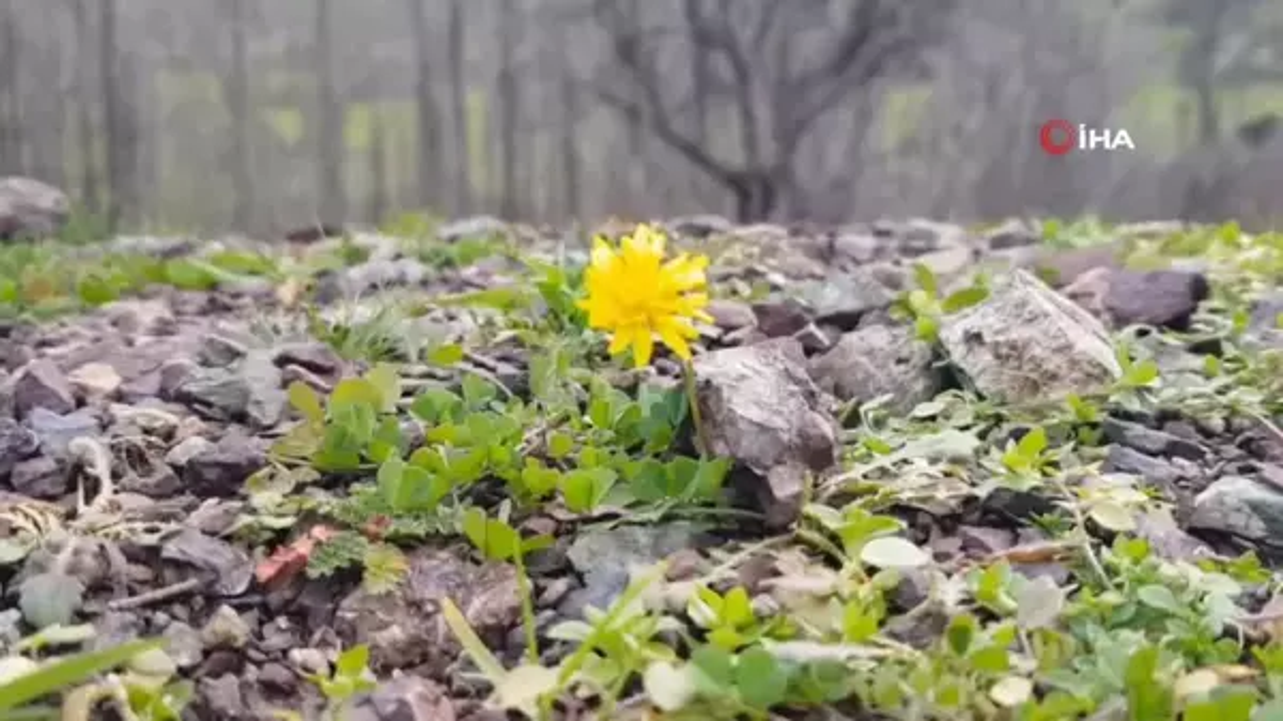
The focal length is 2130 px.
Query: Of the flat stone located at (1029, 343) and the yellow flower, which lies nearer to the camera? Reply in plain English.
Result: Comparing how far the flat stone located at (1029, 343) and the yellow flower are from the camera, the nearer is the yellow flower.
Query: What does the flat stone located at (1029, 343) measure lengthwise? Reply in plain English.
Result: Lengthwise, the flat stone located at (1029, 343) comes in at around 1.8 inches.
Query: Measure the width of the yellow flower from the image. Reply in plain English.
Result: Edge to edge, the yellow flower spans 1.1 inches.
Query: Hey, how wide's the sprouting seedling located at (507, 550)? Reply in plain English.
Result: The sprouting seedling located at (507, 550) is approximately 0.5 inches in width.
